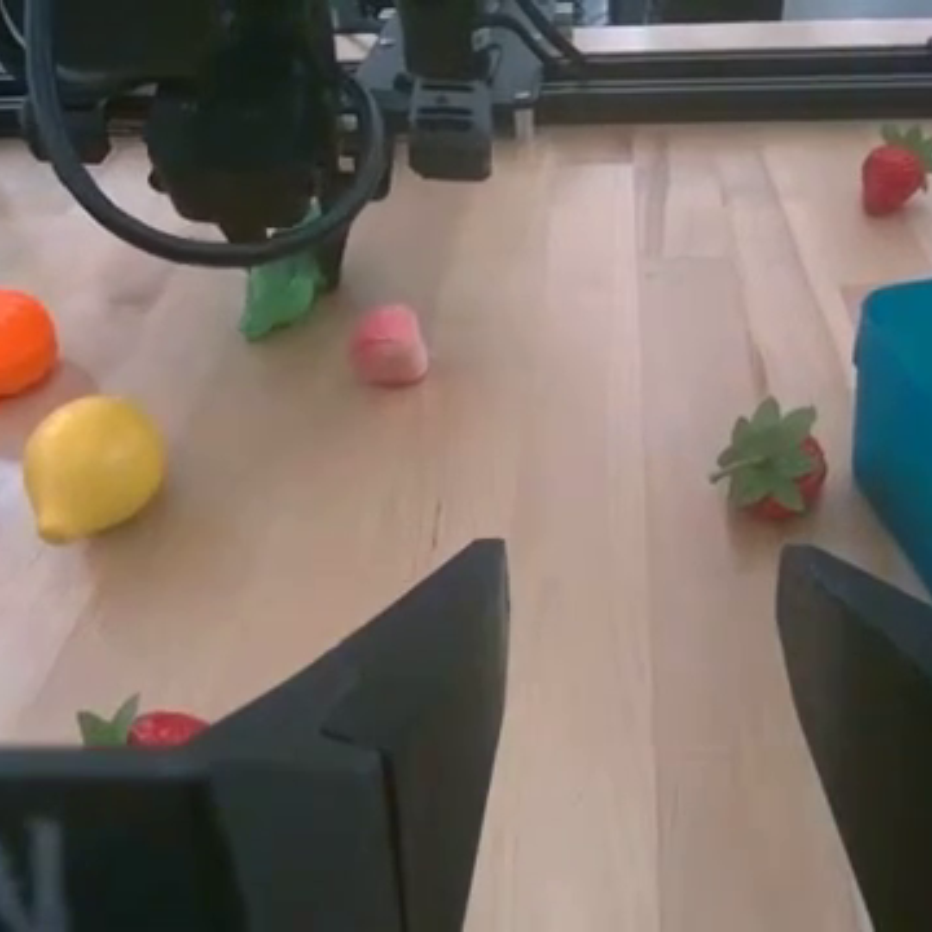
To be in line with the strawberry at (904,164), the fingertips should slide 165mm to the right.
Along the tool axis, the strawberry at (904,164) sits beyond the tool tip by 360mm.
